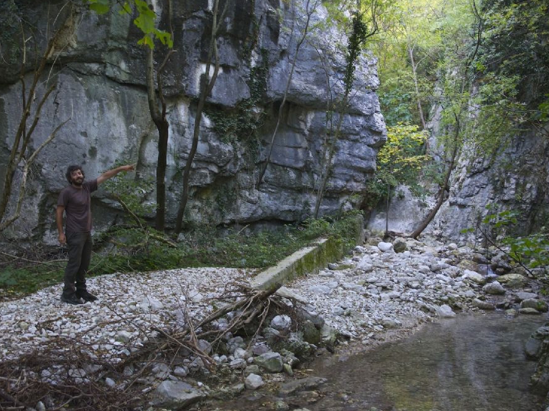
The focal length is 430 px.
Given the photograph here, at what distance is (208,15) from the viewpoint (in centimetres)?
1128

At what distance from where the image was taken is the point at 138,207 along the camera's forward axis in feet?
24.0

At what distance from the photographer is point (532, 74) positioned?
13.9 metres

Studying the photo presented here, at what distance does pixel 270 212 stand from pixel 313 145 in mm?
3168

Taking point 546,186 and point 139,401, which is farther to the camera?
point 546,186

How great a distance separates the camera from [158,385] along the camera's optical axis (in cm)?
389

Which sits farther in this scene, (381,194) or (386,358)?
(381,194)

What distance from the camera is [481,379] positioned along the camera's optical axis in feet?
15.8

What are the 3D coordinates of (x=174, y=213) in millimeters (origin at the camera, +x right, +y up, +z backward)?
(-2650, -222, -11424)

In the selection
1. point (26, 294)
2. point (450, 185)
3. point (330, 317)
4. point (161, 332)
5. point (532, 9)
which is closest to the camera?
point (161, 332)

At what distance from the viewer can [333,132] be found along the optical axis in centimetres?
1588

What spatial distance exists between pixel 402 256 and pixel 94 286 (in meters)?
9.19

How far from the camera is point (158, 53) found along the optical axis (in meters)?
10.8

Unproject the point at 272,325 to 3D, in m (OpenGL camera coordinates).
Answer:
(-0.02, -1.47, -5.28)

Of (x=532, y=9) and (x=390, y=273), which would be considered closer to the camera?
(x=390, y=273)

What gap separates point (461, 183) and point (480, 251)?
420 centimetres

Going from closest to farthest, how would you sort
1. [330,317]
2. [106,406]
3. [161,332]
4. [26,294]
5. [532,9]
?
1. [106,406]
2. [161,332]
3. [26,294]
4. [330,317]
5. [532,9]

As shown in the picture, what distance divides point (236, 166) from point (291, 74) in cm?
367

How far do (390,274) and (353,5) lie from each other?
906 cm

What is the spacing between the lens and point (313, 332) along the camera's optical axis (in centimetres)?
555

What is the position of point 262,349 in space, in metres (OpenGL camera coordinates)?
(-0.14, -1.65, -4.92)

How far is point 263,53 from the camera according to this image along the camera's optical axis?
13.4m

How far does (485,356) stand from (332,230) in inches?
293
